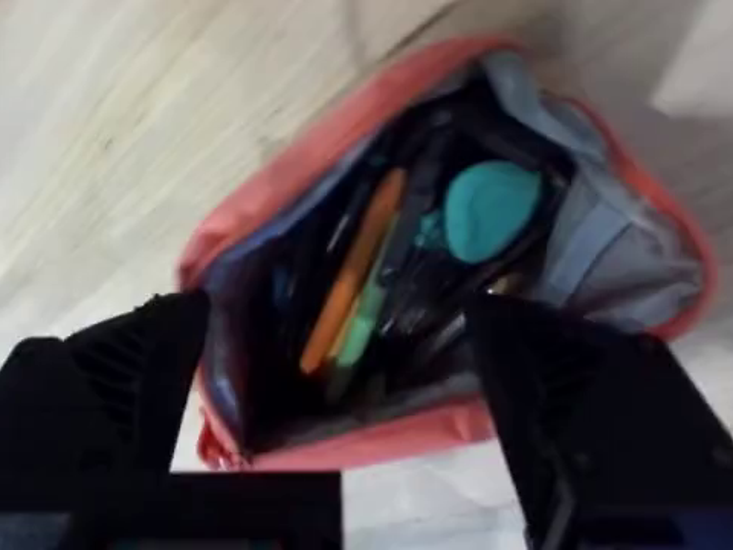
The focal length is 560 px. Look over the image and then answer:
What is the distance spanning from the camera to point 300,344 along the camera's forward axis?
0.810 feet

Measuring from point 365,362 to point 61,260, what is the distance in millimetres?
219

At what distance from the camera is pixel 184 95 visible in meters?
0.256

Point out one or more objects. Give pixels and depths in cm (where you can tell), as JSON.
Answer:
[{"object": "green pen", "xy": [364, 330], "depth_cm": 23.7}, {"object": "bag", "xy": [295, 214]}]

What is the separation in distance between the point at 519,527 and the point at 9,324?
373 millimetres

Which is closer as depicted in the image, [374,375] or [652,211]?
[652,211]

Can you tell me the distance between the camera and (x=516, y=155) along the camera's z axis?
19.0 cm

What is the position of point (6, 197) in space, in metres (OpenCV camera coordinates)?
(-0.223, -0.048, 0.333)

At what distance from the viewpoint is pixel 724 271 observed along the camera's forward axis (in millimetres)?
219

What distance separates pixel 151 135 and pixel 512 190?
0.593 feet

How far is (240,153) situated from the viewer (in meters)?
0.262

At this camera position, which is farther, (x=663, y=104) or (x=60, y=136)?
(x=60, y=136)

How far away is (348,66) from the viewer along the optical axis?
225mm

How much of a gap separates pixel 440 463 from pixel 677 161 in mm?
198

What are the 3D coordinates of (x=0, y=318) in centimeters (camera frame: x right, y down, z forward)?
(-27.2, 3.3, 40.0)

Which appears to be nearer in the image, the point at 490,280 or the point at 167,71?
the point at 490,280

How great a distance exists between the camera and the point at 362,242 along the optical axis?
0.217 meters

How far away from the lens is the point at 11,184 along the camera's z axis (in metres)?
0.326
